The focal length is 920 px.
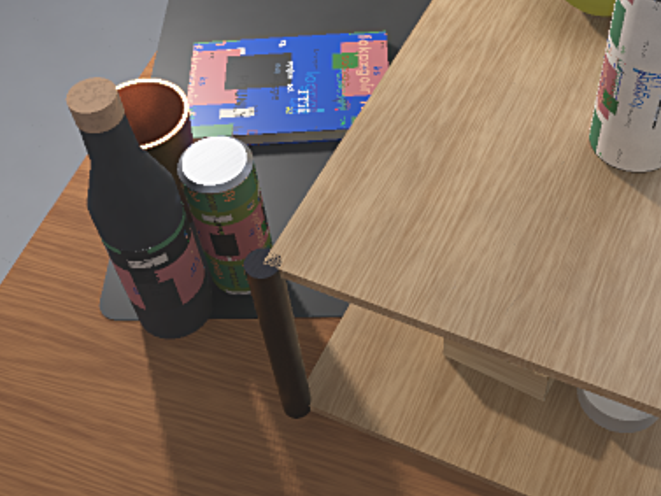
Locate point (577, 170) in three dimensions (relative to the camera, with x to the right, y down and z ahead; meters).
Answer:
(0.150, -0.047, 0.553)

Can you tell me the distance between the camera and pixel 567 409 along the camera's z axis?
0.65 m

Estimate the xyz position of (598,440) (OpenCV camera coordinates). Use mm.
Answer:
(184, 132, 630)

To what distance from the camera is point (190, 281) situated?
67.8cm

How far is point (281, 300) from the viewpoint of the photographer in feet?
1.80

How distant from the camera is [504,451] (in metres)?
0.63

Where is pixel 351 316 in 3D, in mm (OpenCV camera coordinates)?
(16, 52, 706)

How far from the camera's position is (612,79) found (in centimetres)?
50.3

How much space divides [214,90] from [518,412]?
1.350ft

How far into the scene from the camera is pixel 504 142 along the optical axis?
57.1 centimetres

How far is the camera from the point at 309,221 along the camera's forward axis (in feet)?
1.79

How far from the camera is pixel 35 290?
0.76 m

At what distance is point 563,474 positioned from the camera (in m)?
0.62
